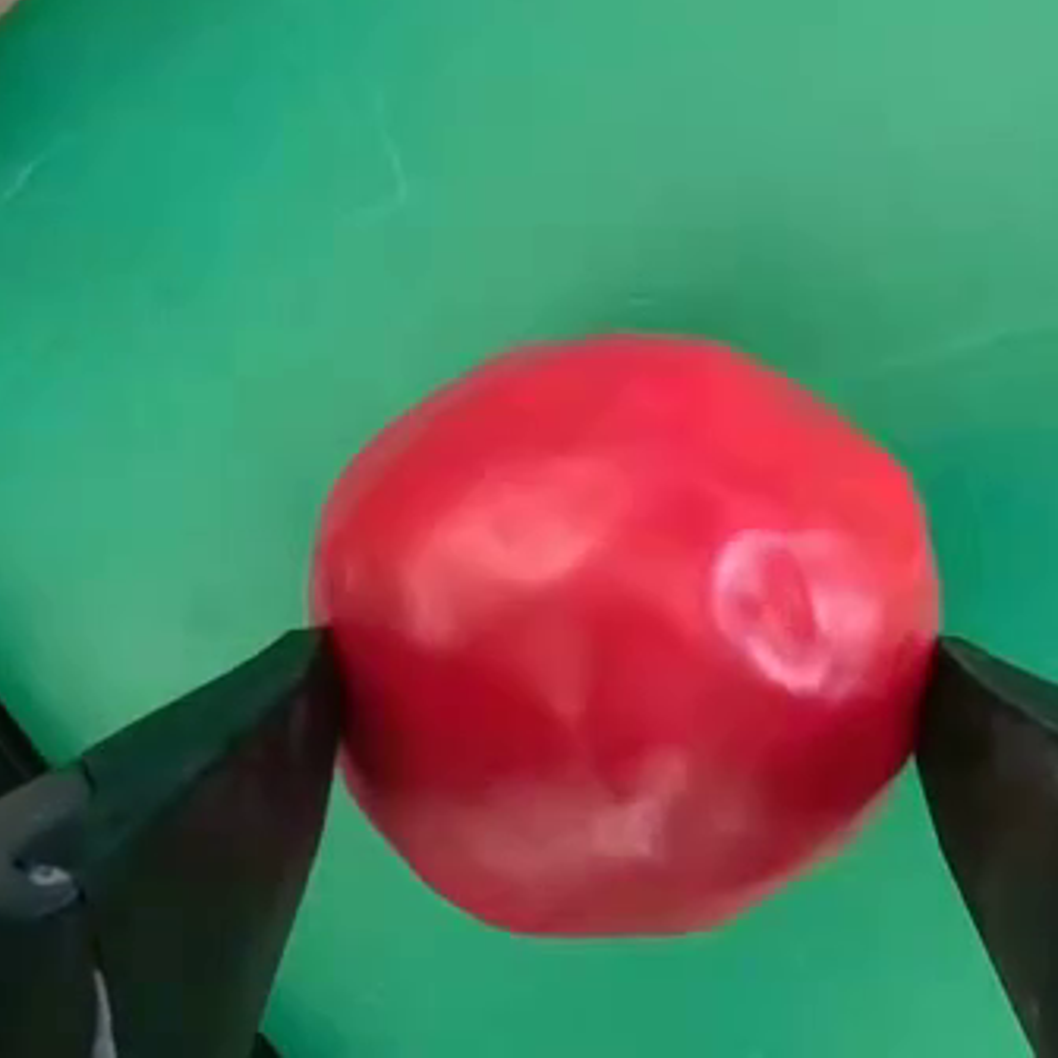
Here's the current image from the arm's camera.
Q1. Jaw opening for the red fruit at pixel (621, 574)? Answer in m. No need to be exact. Use a full sentence.
A1. The estimated width of the red fruit at pixel (621, 574) is 0.06 m.

Q2. How far does the camera sit from the red fruit at pixel (621, 574)? Answer in m. No need to be exact. Use a full sentence.
A2. The camera's distance to the red fruit at pixel (621, 574) comes out to 0.09 m.

